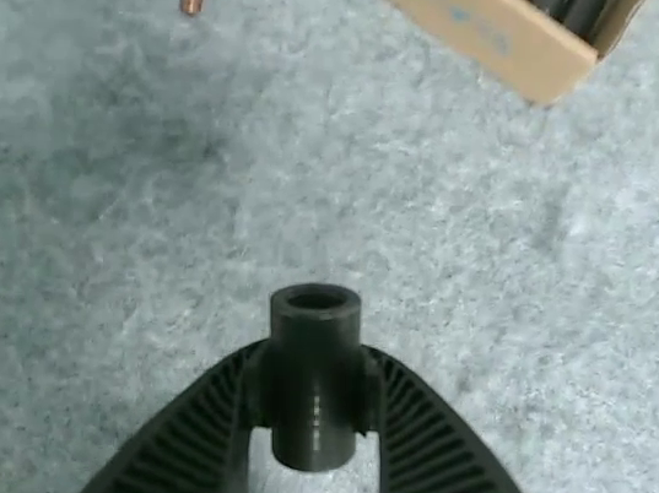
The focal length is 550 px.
How far is the sleeve at pixel (314, 328) to point (473, 388)?

16.4 cm

which one closer to camera, point (162, 157) or the sleeve at pixel (314, 328)?

the sleeve at pixel (314, 328)

Depth of point (101, 36) from the viewer?

26.6 cm

